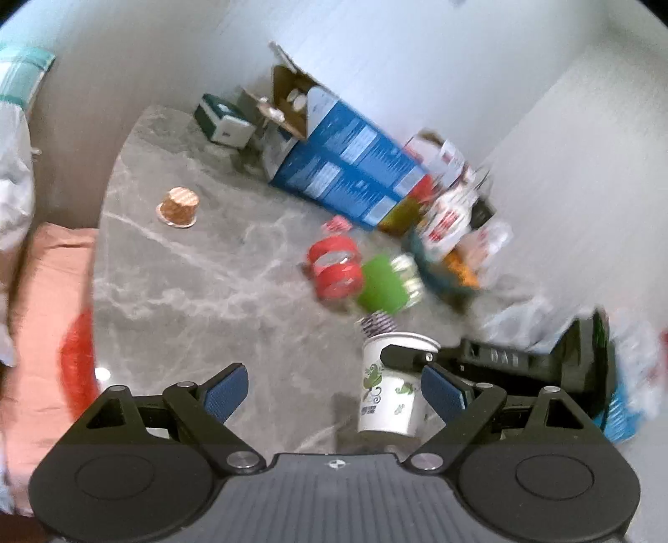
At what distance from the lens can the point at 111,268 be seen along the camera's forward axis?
218mm

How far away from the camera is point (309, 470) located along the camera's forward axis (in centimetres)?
5.7

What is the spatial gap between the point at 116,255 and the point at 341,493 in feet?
0.911

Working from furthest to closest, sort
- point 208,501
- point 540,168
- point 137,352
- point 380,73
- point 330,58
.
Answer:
point 540,168, point 380,73, point 330,58, point 137,352, point 208,501

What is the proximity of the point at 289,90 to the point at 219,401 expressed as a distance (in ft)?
2.350

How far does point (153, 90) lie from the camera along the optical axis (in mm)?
485

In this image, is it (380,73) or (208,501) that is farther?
(380,73)

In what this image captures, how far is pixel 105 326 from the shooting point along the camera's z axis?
186 millimetres

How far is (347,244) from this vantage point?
1.290 feet

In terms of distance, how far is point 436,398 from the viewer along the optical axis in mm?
129

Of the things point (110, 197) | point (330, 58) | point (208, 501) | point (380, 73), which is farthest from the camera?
point (380, 73)

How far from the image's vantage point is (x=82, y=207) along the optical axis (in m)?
0.587

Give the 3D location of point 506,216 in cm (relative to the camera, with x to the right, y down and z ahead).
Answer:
(65.7, -30.0, 102.9)

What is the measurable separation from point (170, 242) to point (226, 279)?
0.239 feet

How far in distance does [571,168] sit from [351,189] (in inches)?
35.78

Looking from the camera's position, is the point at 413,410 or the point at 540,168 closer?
the point at 413,410

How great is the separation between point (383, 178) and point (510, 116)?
0.825m

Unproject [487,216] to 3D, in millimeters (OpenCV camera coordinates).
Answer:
(592, -302, 1069)

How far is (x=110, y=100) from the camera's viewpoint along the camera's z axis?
0.444 meters

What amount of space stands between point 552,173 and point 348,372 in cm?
112.6

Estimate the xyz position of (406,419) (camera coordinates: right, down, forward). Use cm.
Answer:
(5.1, 8.7, 20.2)

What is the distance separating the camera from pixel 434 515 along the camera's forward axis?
0.138ft
